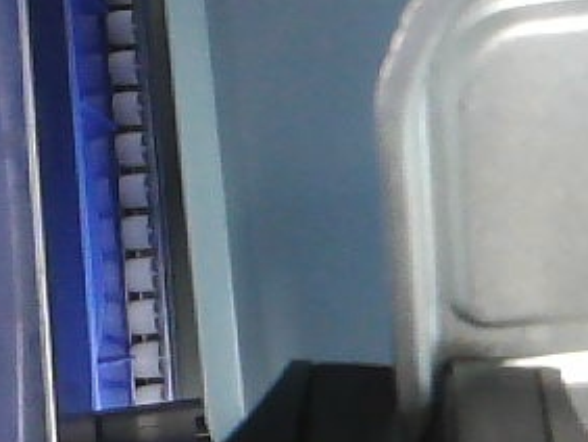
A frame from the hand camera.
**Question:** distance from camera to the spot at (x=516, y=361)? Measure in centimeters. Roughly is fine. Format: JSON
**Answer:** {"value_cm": 12}

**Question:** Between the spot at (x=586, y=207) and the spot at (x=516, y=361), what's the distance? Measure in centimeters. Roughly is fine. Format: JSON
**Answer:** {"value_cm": 2}

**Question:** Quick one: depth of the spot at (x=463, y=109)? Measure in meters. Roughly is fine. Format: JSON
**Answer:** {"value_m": 0.12}

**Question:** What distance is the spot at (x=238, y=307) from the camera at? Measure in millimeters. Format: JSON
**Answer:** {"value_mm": 313}

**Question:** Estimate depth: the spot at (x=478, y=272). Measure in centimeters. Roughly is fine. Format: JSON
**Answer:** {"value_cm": 12}

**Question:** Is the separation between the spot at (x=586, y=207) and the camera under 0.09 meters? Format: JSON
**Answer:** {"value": false}

